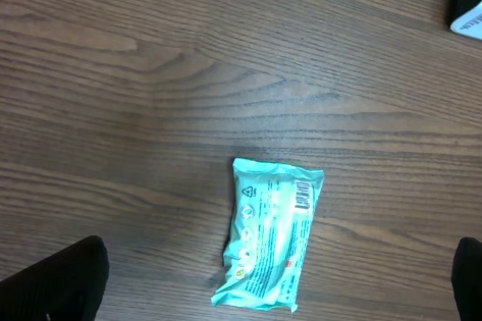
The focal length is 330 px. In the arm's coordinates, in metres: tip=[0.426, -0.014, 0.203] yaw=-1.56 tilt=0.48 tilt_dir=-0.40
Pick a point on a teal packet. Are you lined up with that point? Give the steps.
Teal packet: pixel (277, 188)
Spot straight below the gripper: (227, 172)
Gap right in the image: about 0.041 m
Gap up in the image: about -0.011 m
Image right, in the arm's axes = (cos(yaw), sin(yaw)) = (cos(-1.56), sin(-1.56)) = (0.011, -1.000)
Image up, in the arm's axes = (-sin(yaw), cos(yaw)) = (1.000, 0.011)
Move = gap right * image right + gap up * image up = 0.041 * (0.011, -1.000) + (-0.011) * (1.000, 0.011) = (-0.011, -0.041) m
Goal = tip + move = (0.426, -0.014) + (-0.011, -0.041) = (0.415, -0.055) m
Distance to move = sqrt((-0.011)^2 + (-0.041)^2) = 0.042 m
Lined up (within 0.02 m)? 0.042 >= 0.02, so no
